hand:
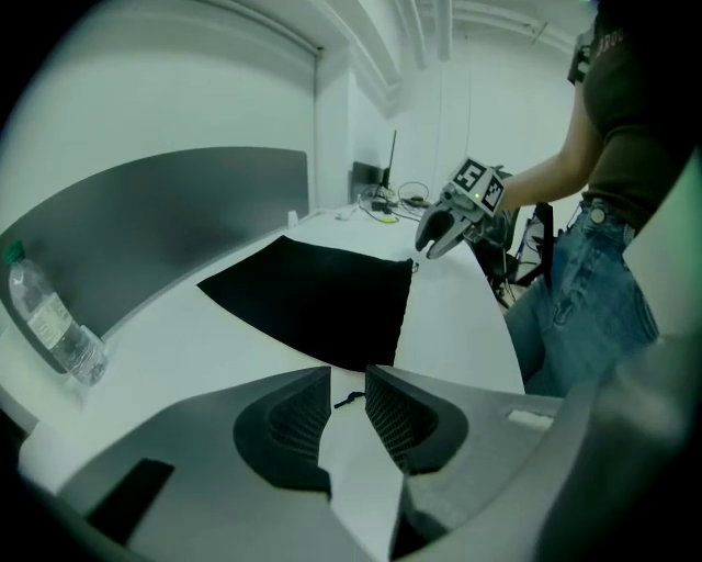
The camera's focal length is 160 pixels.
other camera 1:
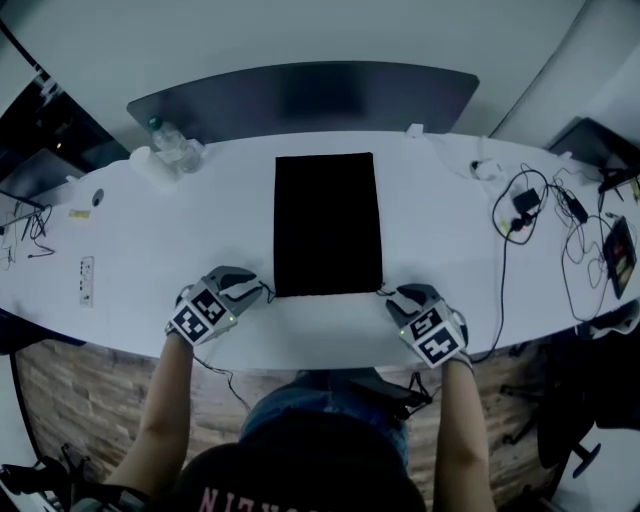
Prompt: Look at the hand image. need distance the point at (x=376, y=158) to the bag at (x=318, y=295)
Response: 159.9 centimeters

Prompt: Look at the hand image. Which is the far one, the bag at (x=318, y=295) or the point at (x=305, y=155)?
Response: the point at (x=305, y=155)

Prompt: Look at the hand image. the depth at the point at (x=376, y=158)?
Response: 131.1 centimeters

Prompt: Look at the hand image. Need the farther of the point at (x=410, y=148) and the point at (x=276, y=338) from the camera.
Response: the point at (x=410, y=148)

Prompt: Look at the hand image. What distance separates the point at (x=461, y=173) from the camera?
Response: 23.2 centimeters

